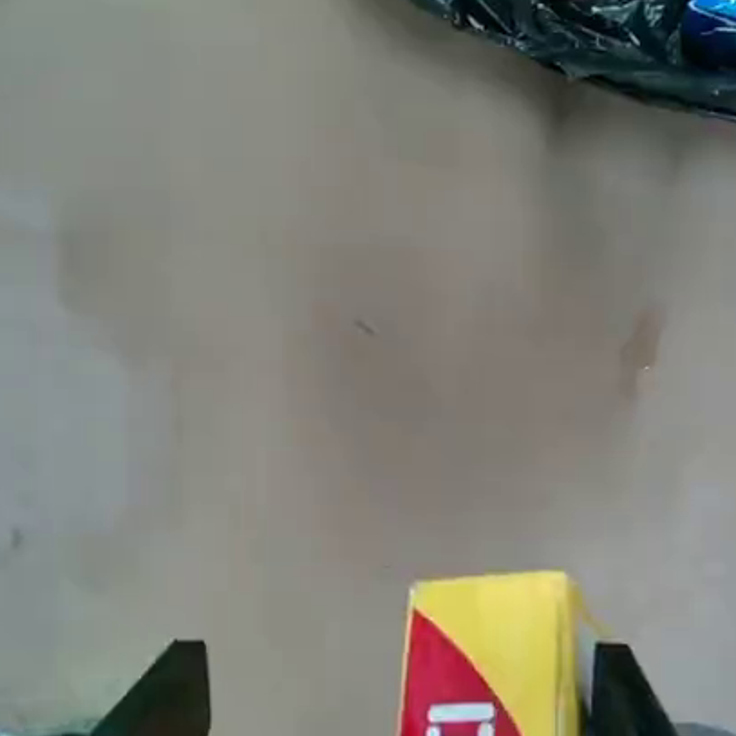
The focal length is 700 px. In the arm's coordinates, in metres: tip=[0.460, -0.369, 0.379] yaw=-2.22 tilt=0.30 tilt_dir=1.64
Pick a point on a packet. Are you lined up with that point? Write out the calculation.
Packet: at (483, 711)
Spot straight below the gripper: (558, 338)
Offset right in the picture: about 0.021 m (as if seen from straight overhead; perspective puts the point's pixel left of the landing spot)
Offset up in the picture: about 0.005 m (as if seen from straight overhead; perspective puts the point's pixel below the landing spot)
Picture right, in the arm's axes = (cos(yaw), sin(yaw)) = (cos(-2.22), sin(-2.22)) = (-0.605, -0.797)
Picture up, in the arm's axes = (-sin(yaw), cos(yaw)) = (0.797, -0.605)
Move = offset right * picture right + offset up * picture up = 0.021 * (-0.605, -0.797) + 0.005 * (0.797, -0.605) = (-0.009, -0.020) m
New position = tip + move = (0.460, -0.369) + (-0.009, -0.020) = (0.451, -0.389) m
Length of the move = sqrt((-0.009)^2 + (-0.020)^2) = 0.022 m
Lined up (within 0.02 m)? 0.022 >= 0.02, so no
